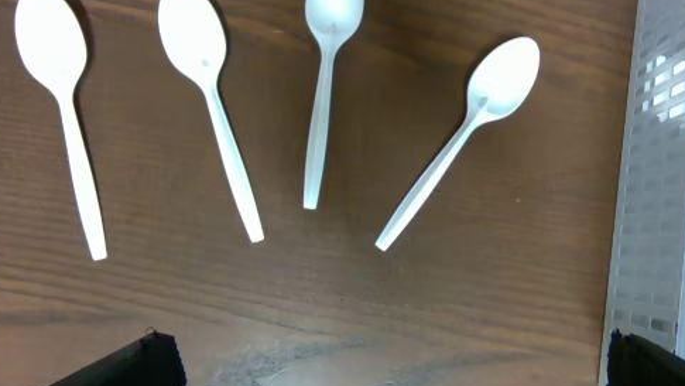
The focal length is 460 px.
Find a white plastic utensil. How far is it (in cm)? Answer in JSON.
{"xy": [48, 27], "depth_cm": 27.8}
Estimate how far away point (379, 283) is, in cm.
29.1
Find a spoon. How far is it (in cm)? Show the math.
Pixel: (503, 78)
Edge pixels: (378, 247), (533, 40)
Size in pixels = sqrt((533 - 378)^2 + (247 - 40)^2) = 259 px
Actual size: about 17.1 cm
Distance from the camera = focal length * actual size / size in pixels = 460 * 17.1 / 259 = 30.4 cm
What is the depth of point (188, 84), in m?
0.292
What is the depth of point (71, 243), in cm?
27.4
